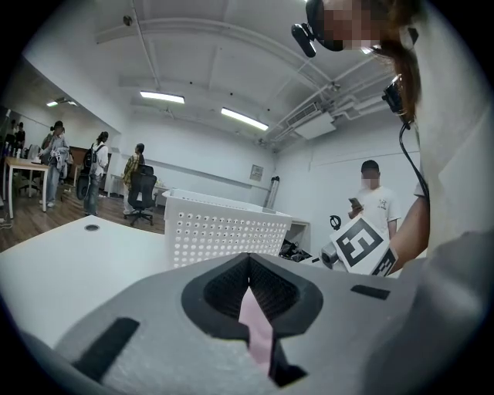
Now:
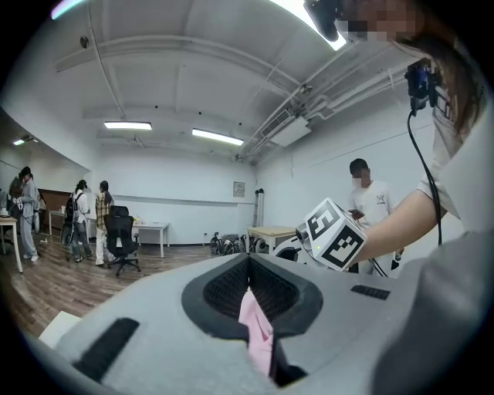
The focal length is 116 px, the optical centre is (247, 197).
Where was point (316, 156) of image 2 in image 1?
[336, 154]
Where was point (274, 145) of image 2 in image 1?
[298, 136]
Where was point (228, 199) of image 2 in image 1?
[244, 180]
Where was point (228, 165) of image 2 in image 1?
[251, 148]
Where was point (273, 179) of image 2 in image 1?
[291, 169]
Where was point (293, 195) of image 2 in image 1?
[306, 188]
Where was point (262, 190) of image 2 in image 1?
[278, 178]
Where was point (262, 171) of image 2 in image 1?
[282, 160]
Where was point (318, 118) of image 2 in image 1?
[344, 117]
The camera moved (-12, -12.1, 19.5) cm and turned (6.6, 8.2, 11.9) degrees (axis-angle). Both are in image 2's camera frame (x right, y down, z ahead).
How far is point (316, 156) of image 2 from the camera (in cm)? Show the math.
In image 1: (336, 154)
Lens distortion: too large to triangulate
Depth ≈ 245.3 cm
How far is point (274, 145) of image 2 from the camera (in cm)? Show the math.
In image 1: (298, 136)
Lens distortion: too large to triangulate
Depth ≈ 372.6 cm
